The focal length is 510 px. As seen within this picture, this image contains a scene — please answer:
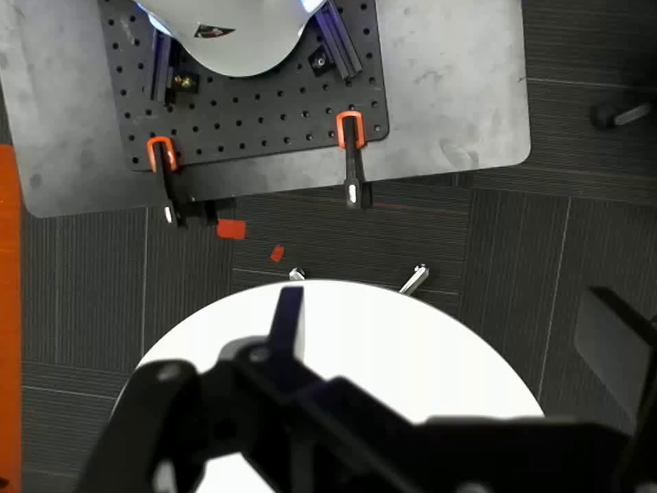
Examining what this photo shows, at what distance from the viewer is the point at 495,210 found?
51.69 inches

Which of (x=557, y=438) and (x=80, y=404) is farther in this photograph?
(x=80, y=404)

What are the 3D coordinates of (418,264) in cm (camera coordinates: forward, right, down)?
(135.0, 24.1, 4.9)

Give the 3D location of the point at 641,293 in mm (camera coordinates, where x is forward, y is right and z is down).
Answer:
(1302, 819, 122)

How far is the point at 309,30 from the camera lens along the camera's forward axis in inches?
22.67

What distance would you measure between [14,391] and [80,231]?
0.53 m

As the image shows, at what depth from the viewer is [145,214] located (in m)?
1.40

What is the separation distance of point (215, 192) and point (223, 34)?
19.1cm

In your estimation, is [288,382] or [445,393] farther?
[445,393]

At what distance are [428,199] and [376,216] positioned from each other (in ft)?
0.47

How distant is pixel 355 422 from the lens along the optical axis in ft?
0.28

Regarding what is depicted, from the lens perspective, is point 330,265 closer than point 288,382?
No

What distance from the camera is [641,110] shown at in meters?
1.19

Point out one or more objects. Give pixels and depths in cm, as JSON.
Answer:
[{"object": "perforated plate", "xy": [286, 126], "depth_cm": 60.4}, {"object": "bench", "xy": [451, 77], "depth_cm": 58.0}]

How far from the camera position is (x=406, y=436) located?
0.270ft

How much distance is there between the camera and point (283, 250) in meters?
1.38

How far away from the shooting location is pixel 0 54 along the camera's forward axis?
63.3 cm

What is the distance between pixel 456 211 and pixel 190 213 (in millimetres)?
851
